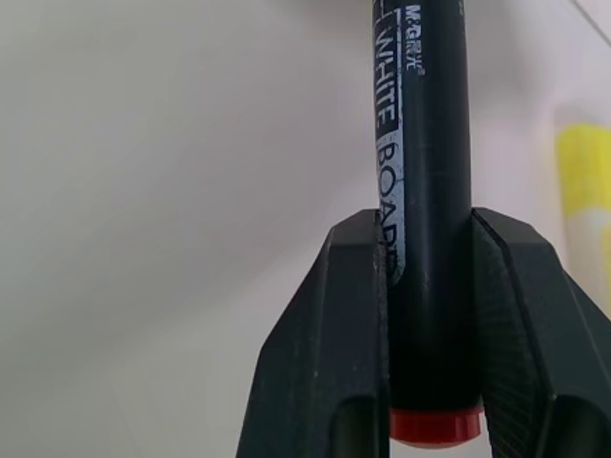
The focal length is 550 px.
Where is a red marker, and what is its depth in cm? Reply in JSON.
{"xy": [417, 125], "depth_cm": 9.3}
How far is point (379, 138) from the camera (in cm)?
9.7
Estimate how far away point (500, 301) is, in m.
0.072
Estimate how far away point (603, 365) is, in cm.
6.1
